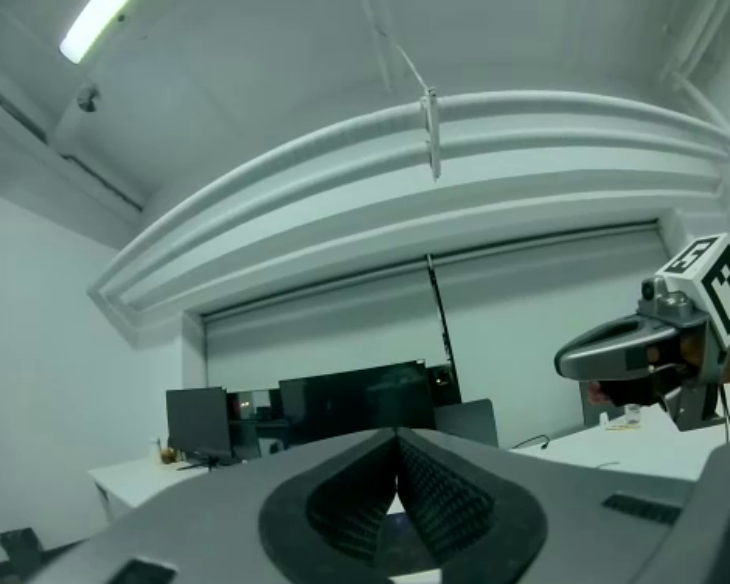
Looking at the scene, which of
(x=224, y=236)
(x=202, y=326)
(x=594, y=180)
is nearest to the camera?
(x=594, y=180)

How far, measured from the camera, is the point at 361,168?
969 mm

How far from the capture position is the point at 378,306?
136.7 centimetres

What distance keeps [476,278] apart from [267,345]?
54.61 inches

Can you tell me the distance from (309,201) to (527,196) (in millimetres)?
1234

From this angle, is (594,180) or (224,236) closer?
(594,180)

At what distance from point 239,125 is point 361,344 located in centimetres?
210.5

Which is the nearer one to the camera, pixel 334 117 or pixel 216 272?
pixel 216 272

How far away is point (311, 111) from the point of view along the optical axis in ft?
5.597

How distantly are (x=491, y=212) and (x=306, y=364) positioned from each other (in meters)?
1.378

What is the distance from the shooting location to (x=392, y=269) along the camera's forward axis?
1369mm

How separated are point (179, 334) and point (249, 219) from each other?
1112 millimetres

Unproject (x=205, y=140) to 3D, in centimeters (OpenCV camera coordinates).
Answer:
(-148.1, -140.2, 179.3)

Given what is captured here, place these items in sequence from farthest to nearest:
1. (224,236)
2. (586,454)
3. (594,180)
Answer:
(224,236) → (594,180) → (586,454)

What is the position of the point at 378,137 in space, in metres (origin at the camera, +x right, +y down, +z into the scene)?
(0.040, -0.595, 0.821)

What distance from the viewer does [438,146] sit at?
0.861m

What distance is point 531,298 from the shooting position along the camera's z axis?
3.645 feet

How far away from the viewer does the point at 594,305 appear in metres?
0.980

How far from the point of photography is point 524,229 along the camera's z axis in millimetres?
1106

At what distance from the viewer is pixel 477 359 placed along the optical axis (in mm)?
1118

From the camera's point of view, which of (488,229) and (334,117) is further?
(334,117)

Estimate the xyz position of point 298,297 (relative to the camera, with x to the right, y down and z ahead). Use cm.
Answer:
(-43.5, 3.3, 153.2)

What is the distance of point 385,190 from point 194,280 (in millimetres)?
1507
